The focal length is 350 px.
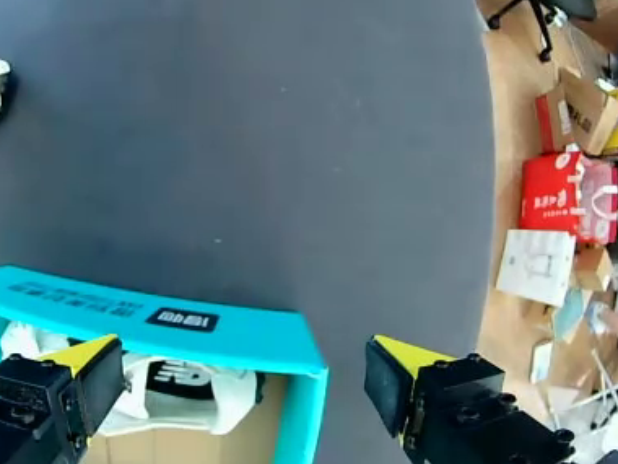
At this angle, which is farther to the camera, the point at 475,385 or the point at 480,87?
the point at 480,87

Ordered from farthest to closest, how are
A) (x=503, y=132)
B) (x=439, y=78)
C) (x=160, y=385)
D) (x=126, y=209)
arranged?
(x=503, y=132) > (x=439, y=78) > (x=126, y=209) > (x=160, y=385)

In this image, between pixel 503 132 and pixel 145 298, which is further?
pixel 503 132

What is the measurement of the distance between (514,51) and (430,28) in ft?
4.41

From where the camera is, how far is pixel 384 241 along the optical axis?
0.37 metres

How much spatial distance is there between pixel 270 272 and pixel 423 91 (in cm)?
27.3

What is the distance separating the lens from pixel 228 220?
343mm

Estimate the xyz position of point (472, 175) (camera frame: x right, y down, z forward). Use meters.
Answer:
(0.202, -0.065, 0.383)

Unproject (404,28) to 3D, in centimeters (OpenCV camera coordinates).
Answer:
(13.1, -24.9, 36.8)

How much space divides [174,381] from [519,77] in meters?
1.69

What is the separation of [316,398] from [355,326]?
6.09 inches

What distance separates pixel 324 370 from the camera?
0.711 feet

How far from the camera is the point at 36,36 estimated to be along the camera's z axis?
297 mm

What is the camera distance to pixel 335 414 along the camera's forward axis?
365 mm

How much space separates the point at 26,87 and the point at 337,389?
1.764ft

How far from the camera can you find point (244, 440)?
1.133 ft

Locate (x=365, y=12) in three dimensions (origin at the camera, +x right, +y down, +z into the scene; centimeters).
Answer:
(8.1, -26.6, 36.0)

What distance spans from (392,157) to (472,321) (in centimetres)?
22.4

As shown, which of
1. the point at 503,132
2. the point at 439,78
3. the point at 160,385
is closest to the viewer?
the point at 160,385

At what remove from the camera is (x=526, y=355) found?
1.28 metres

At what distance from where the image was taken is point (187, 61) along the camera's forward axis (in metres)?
0.33

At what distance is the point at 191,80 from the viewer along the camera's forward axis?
13.11 inches
